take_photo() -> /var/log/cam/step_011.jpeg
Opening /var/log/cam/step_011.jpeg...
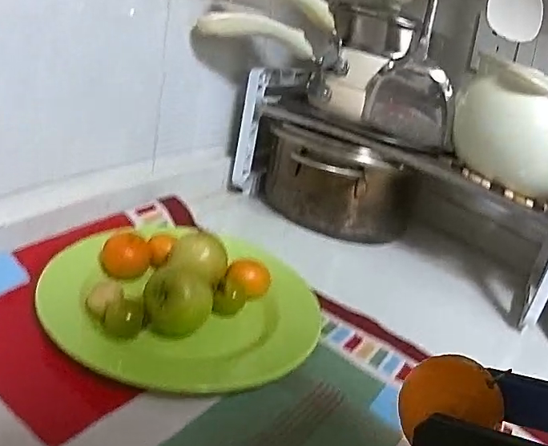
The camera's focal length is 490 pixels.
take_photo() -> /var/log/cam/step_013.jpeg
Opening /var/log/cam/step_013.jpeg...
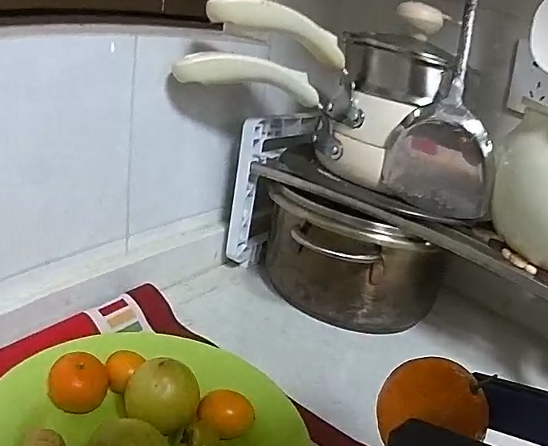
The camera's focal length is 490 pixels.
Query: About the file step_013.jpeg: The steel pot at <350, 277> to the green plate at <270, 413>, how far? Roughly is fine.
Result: The distance is about 7 inches.
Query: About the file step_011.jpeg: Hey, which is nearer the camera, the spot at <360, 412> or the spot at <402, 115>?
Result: The spot at <360, 412> is closest.
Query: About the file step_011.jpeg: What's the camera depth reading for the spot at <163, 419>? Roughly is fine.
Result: Looks like 11 inches.
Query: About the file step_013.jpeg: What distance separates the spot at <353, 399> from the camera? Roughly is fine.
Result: About 15 inches from the camera.
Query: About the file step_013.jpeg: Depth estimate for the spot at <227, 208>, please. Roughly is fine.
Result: Roughly 22 inches from the viewpoint.
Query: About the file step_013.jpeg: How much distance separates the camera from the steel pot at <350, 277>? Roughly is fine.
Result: Depth: 18 inches.
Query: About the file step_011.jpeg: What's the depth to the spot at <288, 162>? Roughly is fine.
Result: It's roughly 22 inches from the lens.
